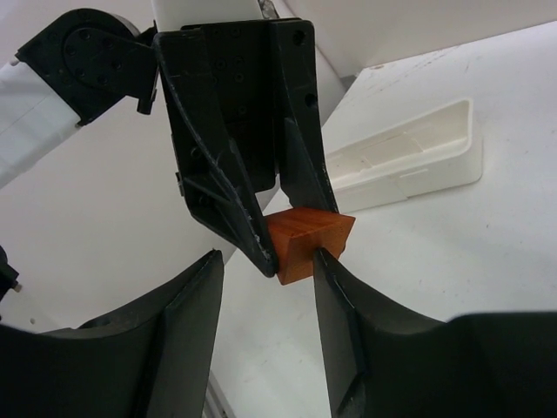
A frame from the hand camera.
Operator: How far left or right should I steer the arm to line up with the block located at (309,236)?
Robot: Best guess: 1.7 centimeters to the right.
